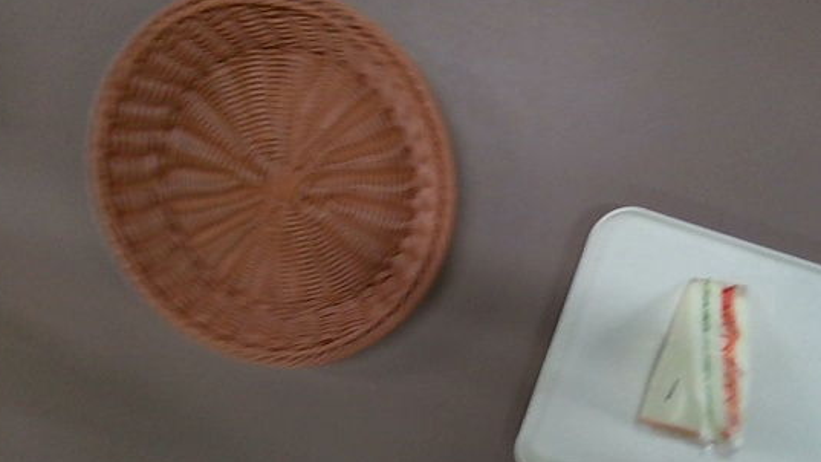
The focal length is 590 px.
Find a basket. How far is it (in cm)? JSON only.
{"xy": [266, 173], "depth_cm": 50.2}
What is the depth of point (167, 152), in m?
0.50
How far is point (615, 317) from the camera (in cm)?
52.6
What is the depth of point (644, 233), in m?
0.51
